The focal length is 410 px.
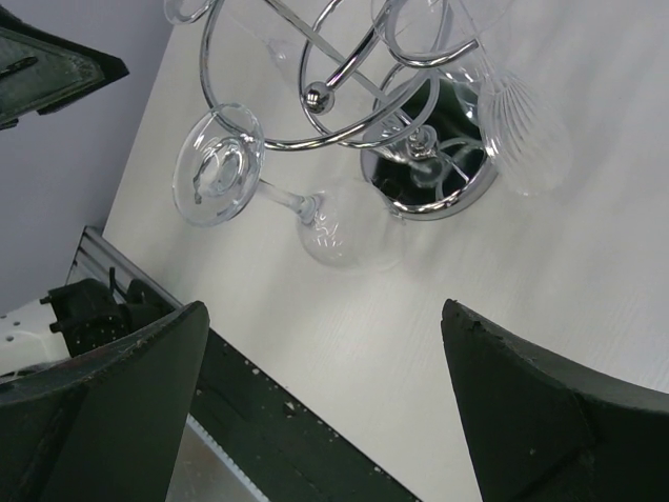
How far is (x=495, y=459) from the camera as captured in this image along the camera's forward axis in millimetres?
101

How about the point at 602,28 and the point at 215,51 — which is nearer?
the point at 602,28

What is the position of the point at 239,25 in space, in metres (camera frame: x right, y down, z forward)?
(-0.141, -0.333, 0.608)

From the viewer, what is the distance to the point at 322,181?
0.485 metres

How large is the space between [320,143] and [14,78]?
197 millimetres

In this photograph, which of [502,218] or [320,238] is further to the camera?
[502,218]

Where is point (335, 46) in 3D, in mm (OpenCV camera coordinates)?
(1, -249, 501)

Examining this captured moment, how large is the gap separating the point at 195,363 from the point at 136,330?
469 mm

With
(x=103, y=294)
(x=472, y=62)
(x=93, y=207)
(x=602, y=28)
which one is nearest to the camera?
(x=602, y=28)

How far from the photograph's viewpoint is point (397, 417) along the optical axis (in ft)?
1.311

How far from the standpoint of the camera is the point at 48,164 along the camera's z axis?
69.5 centimetres

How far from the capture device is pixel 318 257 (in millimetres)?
317

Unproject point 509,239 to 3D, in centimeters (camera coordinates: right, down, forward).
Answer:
(15.5, -1.0, 36.4)

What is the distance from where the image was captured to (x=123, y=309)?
53.9 cm

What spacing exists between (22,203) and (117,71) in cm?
56.8

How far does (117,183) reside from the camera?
31.21 inches

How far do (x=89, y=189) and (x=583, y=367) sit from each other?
2.805ft

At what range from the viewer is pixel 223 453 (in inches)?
20.13

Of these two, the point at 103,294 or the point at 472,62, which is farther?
the point at 103,294

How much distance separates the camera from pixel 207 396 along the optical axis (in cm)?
53.9

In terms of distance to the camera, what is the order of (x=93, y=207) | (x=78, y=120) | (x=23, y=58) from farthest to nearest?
(x=93, y=207) → (x=78, y=120) → (x=23, y=58)

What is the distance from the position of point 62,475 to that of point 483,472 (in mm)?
97

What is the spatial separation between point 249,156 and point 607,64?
317mm
